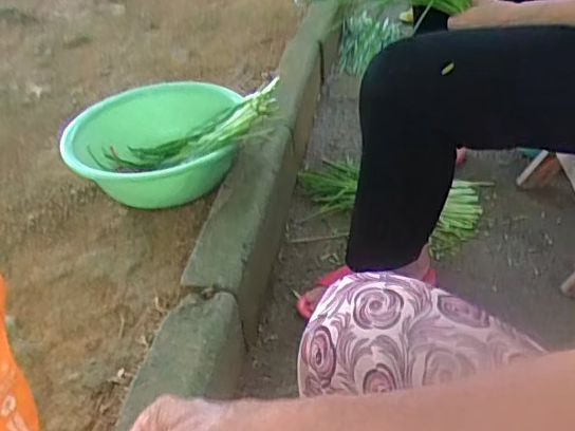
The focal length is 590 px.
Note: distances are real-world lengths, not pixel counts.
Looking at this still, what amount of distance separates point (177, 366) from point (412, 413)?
53.8 cm

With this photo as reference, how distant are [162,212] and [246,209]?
0.18 meters

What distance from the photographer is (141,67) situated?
176.8cm

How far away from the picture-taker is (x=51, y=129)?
4.746ft

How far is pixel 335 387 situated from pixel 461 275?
78.6 centimetres

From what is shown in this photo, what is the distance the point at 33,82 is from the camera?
1.65 m

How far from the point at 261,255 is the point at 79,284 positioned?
12.08 inches

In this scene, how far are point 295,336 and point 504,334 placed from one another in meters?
0.69

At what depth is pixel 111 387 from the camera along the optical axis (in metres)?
0.79

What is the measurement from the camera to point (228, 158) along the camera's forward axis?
3.574ft

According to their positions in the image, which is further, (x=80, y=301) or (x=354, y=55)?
(x=354, y=55)

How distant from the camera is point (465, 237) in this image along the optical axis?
119.7cm

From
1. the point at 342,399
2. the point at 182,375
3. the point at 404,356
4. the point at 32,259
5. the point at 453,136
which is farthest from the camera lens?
the point at 32,259

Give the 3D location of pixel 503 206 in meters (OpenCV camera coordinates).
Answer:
(0.468, -0.019, 1.284)

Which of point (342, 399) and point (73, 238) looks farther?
point (73, 238)

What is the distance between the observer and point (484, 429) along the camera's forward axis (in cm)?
27.4

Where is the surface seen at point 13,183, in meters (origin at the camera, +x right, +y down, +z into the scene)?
(-0.574, -0.067, 1.241)

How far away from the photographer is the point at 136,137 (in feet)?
4.54

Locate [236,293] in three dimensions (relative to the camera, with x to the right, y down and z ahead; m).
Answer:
(-0.078, 0.118, 0.898)

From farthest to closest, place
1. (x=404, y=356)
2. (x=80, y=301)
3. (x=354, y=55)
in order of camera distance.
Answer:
1. (x=354, y=55)
2. (x=80, y=301)
3. (x=404, y=356)

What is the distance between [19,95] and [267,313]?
3.464 ft

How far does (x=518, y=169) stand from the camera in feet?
4.67

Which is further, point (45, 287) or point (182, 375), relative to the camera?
point (45, 287)
